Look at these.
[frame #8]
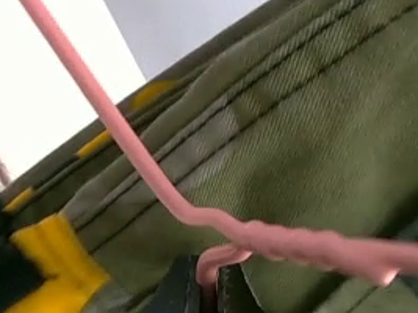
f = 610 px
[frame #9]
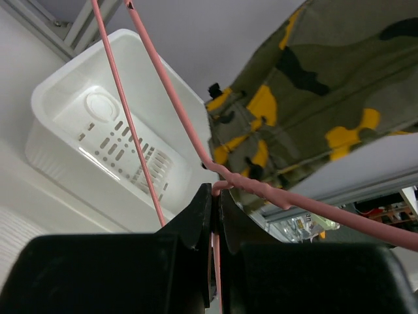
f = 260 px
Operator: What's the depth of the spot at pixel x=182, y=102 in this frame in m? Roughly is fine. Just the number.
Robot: 0.55
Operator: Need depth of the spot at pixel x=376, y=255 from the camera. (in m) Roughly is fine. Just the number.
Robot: 0.03
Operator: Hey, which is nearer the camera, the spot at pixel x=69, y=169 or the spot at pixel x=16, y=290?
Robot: spot at pixel x=16, y=290
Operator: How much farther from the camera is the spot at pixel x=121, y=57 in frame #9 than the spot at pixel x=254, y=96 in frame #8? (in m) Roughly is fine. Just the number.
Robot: 0.35
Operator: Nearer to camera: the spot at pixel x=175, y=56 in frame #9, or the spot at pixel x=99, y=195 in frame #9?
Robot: spot at pixel x=99, y=195 in frame #9
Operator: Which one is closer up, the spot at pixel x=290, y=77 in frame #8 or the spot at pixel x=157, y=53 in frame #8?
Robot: spot at pixel x=290, y=77 in frame #8
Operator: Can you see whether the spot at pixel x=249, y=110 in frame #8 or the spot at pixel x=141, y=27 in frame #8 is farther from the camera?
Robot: spot at pixel x=141, y=27 in frame #8
